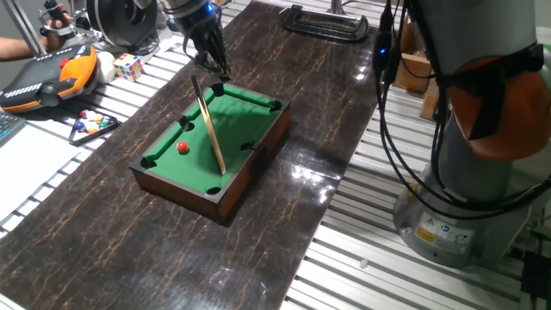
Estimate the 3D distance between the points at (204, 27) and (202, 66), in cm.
7.6
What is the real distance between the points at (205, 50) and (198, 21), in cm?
5.9
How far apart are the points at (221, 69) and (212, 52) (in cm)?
4.8
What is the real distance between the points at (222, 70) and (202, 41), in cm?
8.9
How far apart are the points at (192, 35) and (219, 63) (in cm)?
8.5
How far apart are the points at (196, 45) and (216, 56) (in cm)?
5.0
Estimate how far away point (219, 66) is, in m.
0.801
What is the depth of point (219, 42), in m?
0.791
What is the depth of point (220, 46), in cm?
79.7
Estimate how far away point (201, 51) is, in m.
0.747
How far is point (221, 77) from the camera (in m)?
0.827
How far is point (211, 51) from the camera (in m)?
0.769
